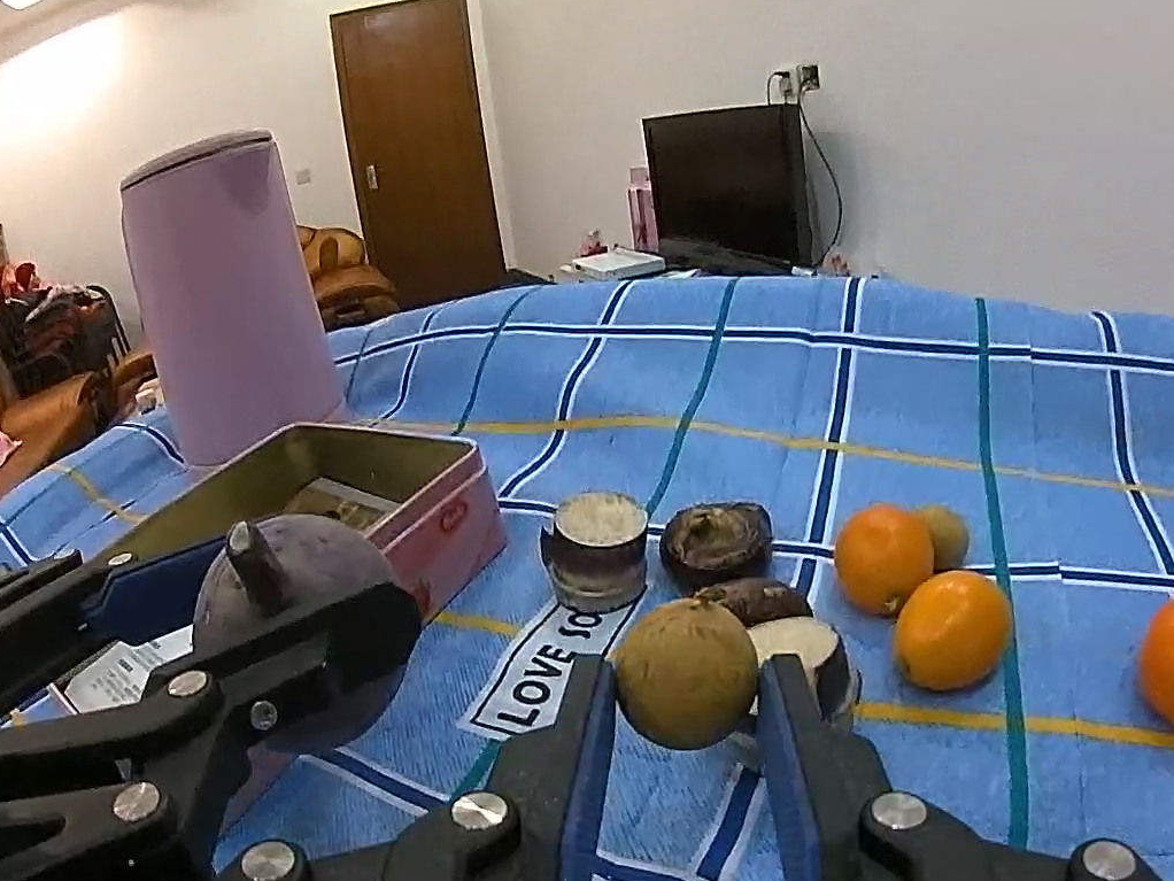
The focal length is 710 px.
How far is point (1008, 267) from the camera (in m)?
1.349
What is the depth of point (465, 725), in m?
0.214
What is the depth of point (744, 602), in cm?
20.6
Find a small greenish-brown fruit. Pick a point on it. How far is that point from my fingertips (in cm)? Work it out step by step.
Where the fingertips would meet: at (686, 688), depth ≈ 12.9 cm
Small greenish-brown fruit: at (687, 669), depth ≈ 11.7 cm
Ahead = object depth − fingertip depth = 11.7 − 12.9 = -1.2 cm
Right of the fingertips ≈ 0.0 cm
Down from the fingertips ≈ -0.7 cm
Straight-line distance = √(ahead² + right² + down²) = √((-1.2)² + 0.0² + (-0.7)²) = 1.4 cm
